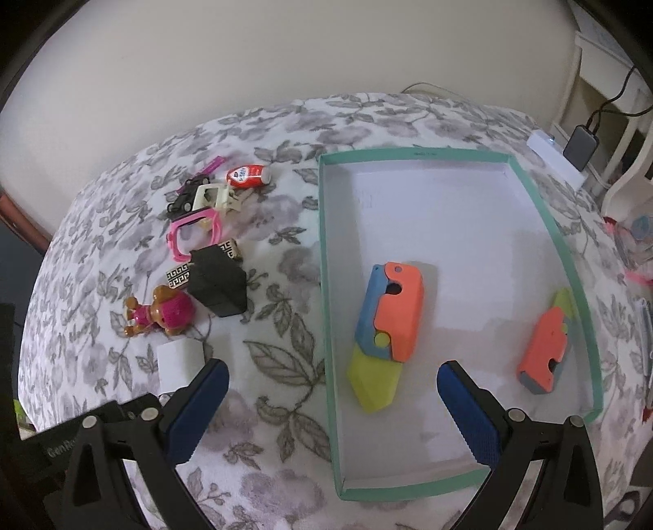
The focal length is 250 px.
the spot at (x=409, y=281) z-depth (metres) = 0.17
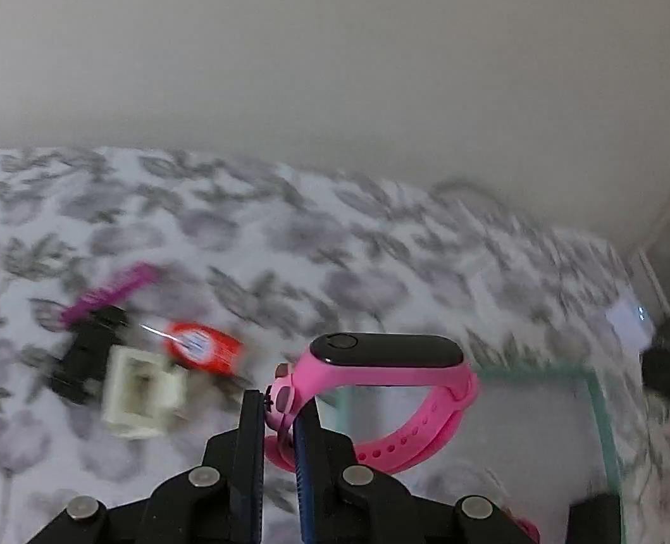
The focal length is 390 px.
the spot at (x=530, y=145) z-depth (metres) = 0.41
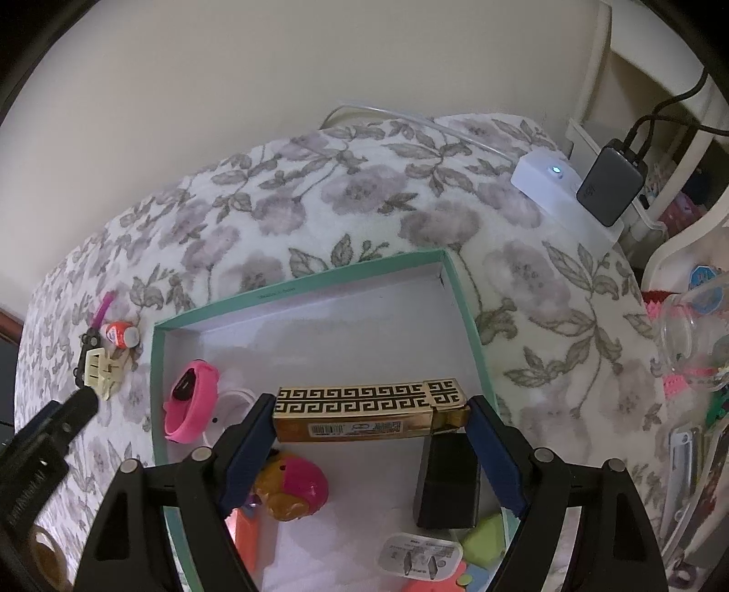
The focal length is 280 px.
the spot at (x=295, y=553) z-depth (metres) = 0.14
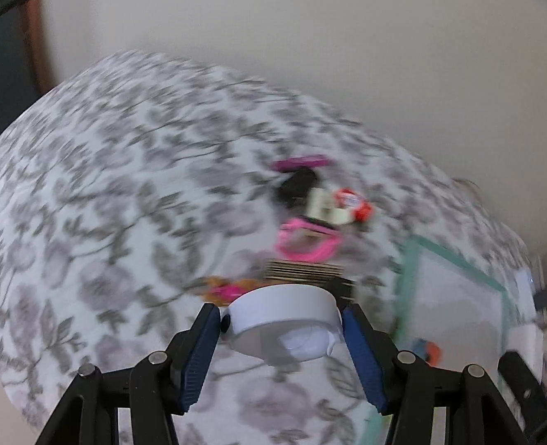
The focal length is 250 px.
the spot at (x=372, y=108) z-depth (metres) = 0.45
